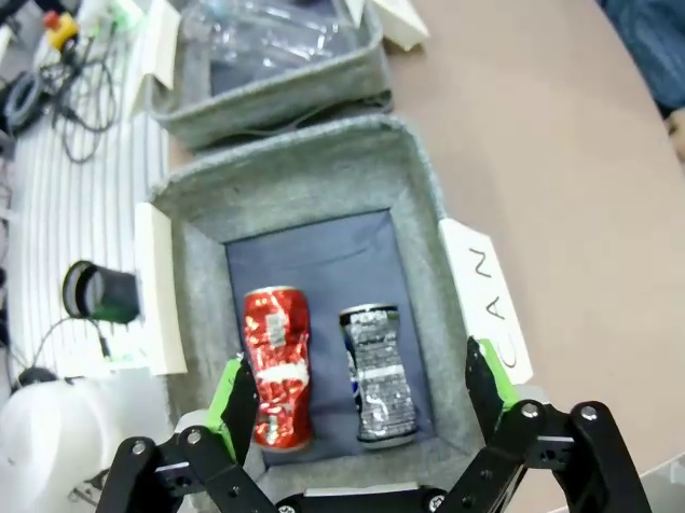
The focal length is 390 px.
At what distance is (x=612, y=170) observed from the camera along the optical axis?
346 mm

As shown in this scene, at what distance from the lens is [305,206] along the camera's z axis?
0.350 meters

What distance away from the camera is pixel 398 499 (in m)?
0.073

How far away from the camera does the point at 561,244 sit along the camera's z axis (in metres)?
0.339

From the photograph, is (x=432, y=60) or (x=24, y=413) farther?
(x=432, y=60)

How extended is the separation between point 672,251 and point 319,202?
15.10 inches

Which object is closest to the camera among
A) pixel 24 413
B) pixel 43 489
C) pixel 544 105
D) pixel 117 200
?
pixel 43 489

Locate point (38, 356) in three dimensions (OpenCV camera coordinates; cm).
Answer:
(-54.9, 17.6, 54.1)

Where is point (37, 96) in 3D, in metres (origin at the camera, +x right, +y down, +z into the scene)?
(-0.659, -0.351, 0.613)

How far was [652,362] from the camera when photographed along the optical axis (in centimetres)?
30.2

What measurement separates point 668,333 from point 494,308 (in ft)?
0.779

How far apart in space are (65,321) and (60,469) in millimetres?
381

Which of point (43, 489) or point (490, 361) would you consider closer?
point (490, 361)

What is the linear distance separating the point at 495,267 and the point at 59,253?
0.677 metres

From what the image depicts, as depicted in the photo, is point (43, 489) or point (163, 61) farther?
point (163, 61)

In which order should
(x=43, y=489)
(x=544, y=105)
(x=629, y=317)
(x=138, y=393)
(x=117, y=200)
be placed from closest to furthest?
(x=43, y=489) → (x=629, y=317) → (x=544, y=105) → (x=138, y=393) → (x=117, y=200)

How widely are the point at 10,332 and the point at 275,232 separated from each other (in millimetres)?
639

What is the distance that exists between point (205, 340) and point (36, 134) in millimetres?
708

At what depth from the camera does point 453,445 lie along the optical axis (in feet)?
0.975

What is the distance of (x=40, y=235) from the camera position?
0.583m

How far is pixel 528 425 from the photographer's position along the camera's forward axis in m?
0.088

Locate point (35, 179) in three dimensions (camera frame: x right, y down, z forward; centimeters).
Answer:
(-62.0, -16.0, 61.0)

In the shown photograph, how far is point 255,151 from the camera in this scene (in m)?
0.283
